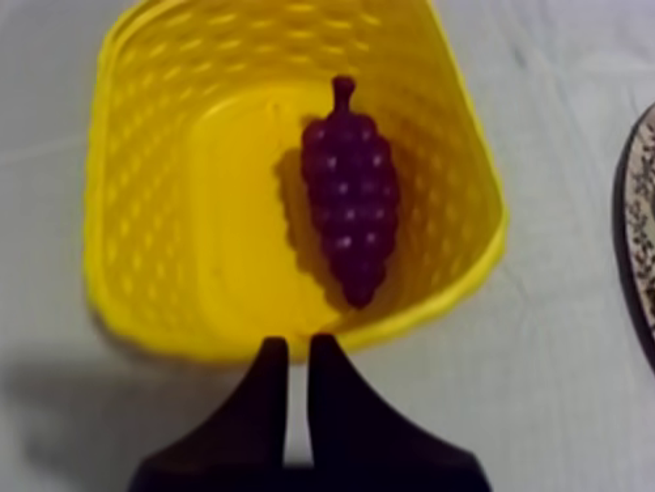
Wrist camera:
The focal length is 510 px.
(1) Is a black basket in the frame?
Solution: no
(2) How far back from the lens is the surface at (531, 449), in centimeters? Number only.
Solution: 28.2
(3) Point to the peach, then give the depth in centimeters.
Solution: not in this picture
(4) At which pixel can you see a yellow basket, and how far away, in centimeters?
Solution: (127, 210), 26.5 centimetres
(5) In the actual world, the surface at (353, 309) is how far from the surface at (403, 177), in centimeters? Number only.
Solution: 8.9
